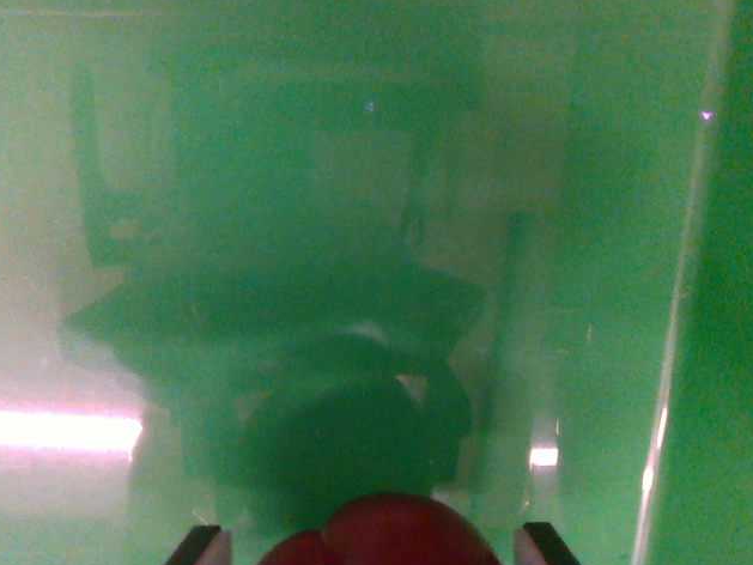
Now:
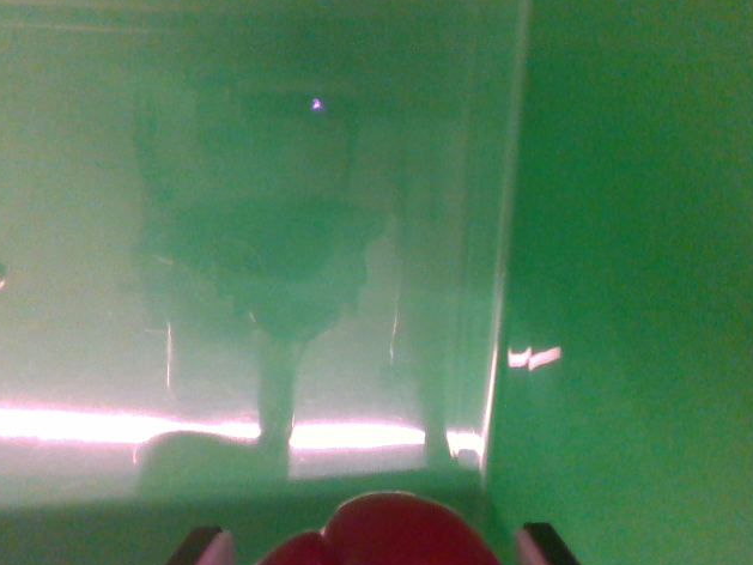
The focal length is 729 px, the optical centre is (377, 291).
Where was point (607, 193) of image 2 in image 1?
out of view
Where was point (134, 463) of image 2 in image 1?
out of view
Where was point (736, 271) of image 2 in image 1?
out of view
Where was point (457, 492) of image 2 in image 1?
out of view
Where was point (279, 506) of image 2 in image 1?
out of view
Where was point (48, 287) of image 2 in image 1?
out of view
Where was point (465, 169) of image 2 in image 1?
[634, 125]
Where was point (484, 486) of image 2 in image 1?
out of view
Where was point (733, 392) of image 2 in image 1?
out of view
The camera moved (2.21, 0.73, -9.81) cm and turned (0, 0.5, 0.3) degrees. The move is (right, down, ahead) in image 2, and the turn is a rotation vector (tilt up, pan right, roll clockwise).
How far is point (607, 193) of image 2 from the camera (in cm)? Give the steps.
Same point in image 1: out of view, so can't triangulate
Depth by eye ~ 20.7 cm
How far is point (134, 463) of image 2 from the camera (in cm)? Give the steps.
Same point in image 1: out of view, so can't triangulate
Depth by eye ~ 25.8 cm
